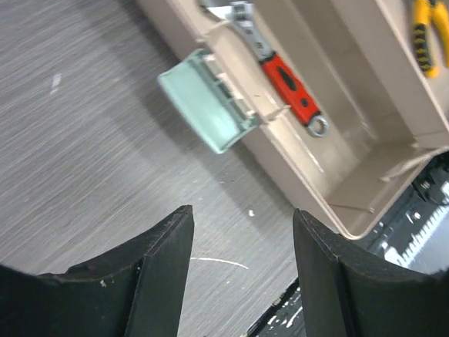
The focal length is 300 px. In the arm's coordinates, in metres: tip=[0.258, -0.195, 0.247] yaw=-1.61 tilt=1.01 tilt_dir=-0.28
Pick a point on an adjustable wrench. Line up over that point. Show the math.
Adjustable wrench: at (232, 7)
Going straight down, the gripper lands at: (176, 206)
Gap right in the image ≈ 0.058 m
Gap up in the image ≈ 0.250 m
Image right, in the arm's axes = (cos(yaw), sin(yaw)) = (cos(-1.61), sin(-1.61)) = (-0.039, -0.999)
Image up, in the arm's axes = (-sin(yaw), cos(yaw)) = (0.999, -0.039)
Move = gap right × image right + gap up × image up = 0.058 × (-0.039, -0.999) + 0.250 × (0.999, -0.039) = (0.247, -0.068) m
Goal = tip + move = (0.258, -0.195) + (0.247, -0.068) = (0.505, -0.263) m
Length of the move = √(0.247² + (-0.068)²) = 0.256 m
Lined up before the move (within 0.02 m)? 0.256 ≥ 0.02, so no
